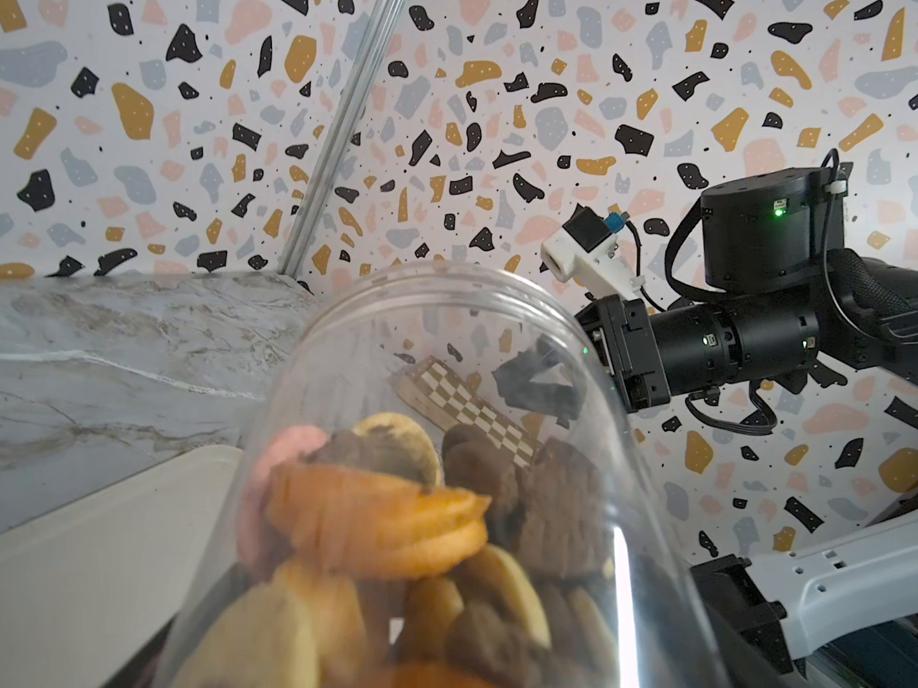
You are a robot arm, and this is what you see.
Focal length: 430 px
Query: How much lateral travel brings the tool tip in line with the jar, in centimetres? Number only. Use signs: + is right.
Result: -0.1
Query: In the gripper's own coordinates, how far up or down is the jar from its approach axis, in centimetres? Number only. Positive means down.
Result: -4.0
